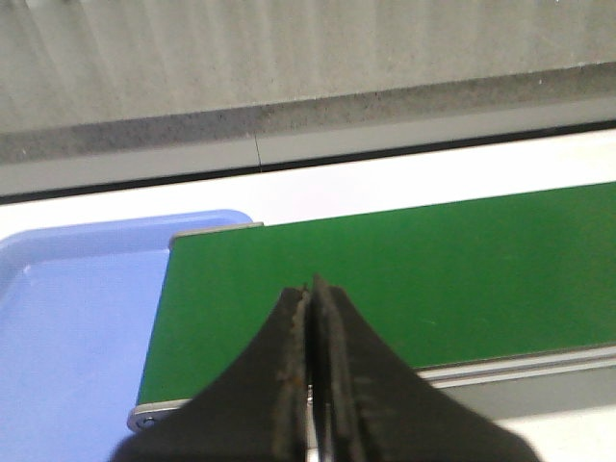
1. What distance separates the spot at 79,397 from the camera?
The spot at 79,397 sits about 362 mm away.
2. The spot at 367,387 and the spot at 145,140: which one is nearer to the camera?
The nearer one is the spot at 367,387.
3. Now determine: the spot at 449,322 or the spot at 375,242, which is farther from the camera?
the spot at 375,242
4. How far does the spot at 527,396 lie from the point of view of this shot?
310 mm.
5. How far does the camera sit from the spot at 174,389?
About 286 mm from the camera.
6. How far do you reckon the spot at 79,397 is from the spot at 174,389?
I get 126 mm.
